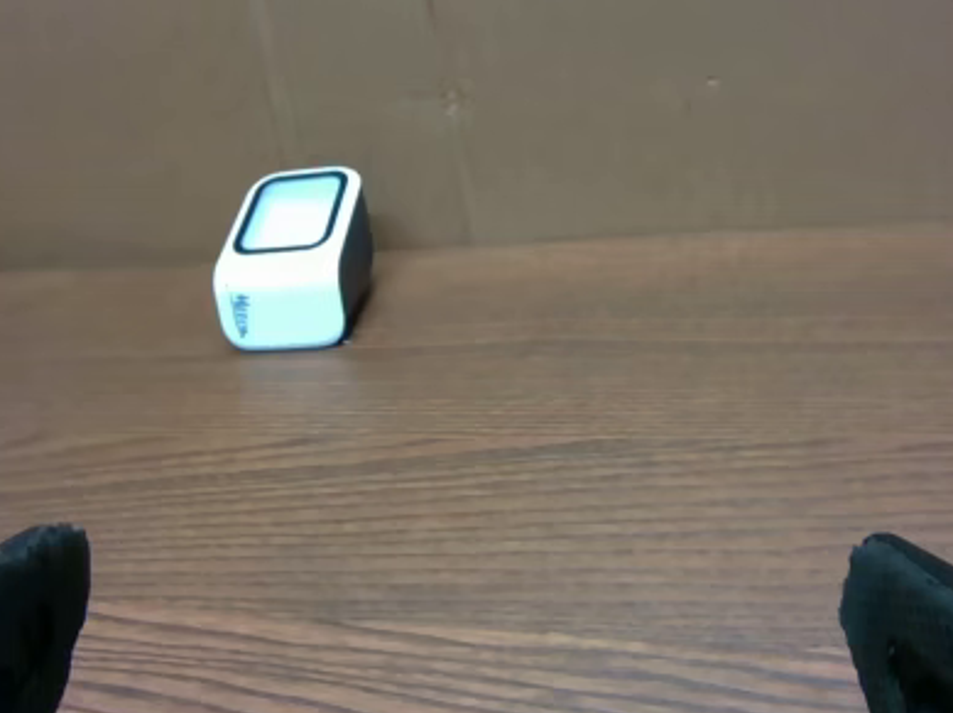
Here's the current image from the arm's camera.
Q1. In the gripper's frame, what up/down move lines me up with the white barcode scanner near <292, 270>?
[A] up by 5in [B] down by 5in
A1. [B]

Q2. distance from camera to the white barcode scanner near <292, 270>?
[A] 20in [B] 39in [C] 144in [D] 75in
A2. [A]

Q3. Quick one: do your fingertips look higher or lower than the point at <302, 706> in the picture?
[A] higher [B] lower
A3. [A]

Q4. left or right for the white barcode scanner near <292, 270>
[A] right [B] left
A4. [B]

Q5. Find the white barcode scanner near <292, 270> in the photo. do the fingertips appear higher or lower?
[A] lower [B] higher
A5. [A]

